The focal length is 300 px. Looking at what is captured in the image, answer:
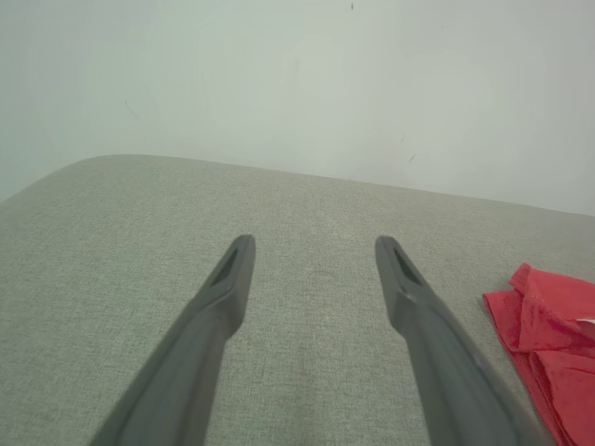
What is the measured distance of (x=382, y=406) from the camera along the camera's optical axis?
17.4 cm

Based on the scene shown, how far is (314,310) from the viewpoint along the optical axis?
22.4 cm

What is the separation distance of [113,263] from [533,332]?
332mm

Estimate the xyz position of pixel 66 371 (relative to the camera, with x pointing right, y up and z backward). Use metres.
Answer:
(-0.138, -0.088, -0.172)

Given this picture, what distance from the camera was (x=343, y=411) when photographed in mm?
171

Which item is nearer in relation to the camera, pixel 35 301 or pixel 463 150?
pixel 35 301

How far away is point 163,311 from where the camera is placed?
0.21 meters

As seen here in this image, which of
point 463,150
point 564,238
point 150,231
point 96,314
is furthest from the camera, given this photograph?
point 463,150

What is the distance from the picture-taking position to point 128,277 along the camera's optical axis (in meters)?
0.23

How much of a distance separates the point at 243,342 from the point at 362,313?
9.2 centimetres

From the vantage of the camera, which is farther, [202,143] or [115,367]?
[202,143]

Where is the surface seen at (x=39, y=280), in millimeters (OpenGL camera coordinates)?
(-198, -44, -225)

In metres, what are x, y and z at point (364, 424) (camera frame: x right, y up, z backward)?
(0.039, -0.117, -0.166)

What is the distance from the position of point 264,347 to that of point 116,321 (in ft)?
0.34

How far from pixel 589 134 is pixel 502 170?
18.7 centimetres

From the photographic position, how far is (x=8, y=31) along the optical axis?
0.52 meters

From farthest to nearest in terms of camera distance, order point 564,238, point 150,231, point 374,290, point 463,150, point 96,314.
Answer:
point 463,150, point 564,238, point 150,231, point 374,290, point 96,314

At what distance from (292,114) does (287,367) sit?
0.51 meters

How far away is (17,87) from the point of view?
56.5 cm

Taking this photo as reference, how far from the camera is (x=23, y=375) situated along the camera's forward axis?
6.59 inches

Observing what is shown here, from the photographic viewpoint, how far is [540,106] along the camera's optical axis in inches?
22.68

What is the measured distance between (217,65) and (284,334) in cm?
52.0

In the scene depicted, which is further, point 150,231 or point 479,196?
point 479,196
